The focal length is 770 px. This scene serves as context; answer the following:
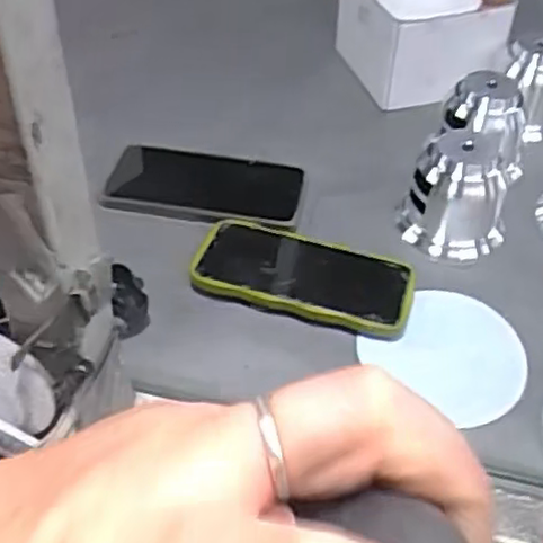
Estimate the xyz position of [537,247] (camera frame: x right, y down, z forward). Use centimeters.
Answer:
(22.2, -2.0, 63.5)

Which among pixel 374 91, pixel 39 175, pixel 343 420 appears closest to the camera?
pixel 343 420

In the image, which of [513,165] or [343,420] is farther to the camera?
[513,165]

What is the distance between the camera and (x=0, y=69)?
290 mm

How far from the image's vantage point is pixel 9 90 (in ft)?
0.976

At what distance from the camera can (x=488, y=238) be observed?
0.623 metres

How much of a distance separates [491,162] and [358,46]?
0.891 feet

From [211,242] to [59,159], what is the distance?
285 mm

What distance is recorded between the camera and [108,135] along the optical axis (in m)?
0.933

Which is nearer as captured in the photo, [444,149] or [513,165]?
[444,149]

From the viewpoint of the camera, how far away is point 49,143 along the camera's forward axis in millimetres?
331

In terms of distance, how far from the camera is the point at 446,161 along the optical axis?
59.0 cm

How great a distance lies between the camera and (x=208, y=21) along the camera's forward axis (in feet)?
3.277

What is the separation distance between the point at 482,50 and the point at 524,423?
393 mm

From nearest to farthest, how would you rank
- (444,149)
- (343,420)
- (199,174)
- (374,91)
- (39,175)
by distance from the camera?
(343,420) < (39,175) < (444,149) < (199,174) < (374,91)

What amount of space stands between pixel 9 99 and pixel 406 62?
533 millimetres

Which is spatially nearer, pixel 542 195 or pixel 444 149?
pixel 444 149

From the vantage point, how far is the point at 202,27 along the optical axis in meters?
0.998

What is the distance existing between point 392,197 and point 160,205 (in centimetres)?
20.0

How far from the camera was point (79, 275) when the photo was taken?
38.6cm

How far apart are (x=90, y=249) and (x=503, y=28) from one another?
0.514 m

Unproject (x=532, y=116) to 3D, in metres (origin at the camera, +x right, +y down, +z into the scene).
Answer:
(0.251, -0.149, 0.727)

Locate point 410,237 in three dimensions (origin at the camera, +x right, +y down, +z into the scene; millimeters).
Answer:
(118, -29, 646)
